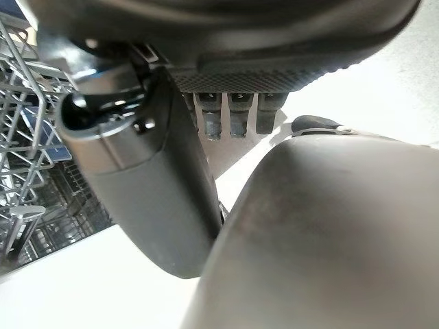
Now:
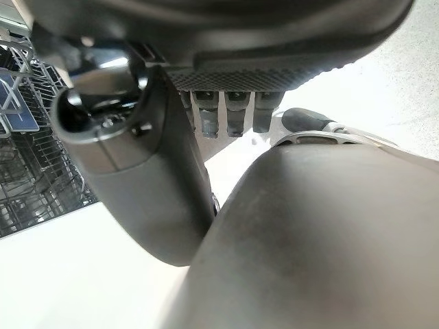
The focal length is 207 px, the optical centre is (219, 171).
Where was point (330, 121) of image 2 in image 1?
[339, 126]
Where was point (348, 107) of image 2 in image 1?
[356, 111]
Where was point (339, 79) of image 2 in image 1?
[344, 85]
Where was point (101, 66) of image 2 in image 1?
moved
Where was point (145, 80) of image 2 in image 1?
moved
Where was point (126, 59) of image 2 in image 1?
moved
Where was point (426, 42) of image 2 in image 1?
[427, 41]
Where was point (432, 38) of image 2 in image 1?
[432, 36]
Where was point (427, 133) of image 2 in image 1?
out of view
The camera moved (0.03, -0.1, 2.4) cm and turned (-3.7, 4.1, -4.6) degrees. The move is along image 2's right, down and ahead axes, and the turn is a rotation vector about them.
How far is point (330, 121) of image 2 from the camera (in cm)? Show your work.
Match in image 1: (339, 126)
Lens distortion: small
With the camera's turn undone = (339, 126) rotated by (3.7, -4.1, 4.6) degrees = (325, 123)
Parallax in x = 325 − 330 = -5 px, too small to triangulate
Depth ≈ 45.6 cm
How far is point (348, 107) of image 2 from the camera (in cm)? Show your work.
Match in image 1: (356, 111)
Lens distortion: small
With the camera's turn undone = (356, 111) rotated by (3.7, -4.1, 4.6) degrees = (343, 110)
Parallax in x = 343 − 348 = -5 px, too small to triangulate
Depth ≈ 56.3 cm
